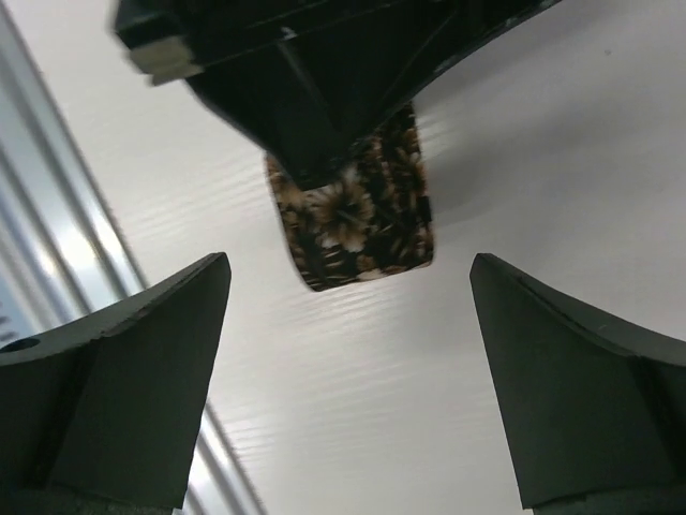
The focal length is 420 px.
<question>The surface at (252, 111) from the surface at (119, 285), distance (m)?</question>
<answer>0.168 m</answer>
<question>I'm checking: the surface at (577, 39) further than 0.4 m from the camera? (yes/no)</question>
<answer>No</answer>
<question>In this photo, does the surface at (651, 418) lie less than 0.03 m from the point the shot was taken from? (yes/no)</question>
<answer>No</answer>
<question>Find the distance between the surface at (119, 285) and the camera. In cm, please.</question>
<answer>23.2 cm</answer>
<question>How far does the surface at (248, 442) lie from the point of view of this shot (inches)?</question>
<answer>9.8 in</answer>
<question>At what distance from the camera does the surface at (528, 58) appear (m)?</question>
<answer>0.180 m</answer>
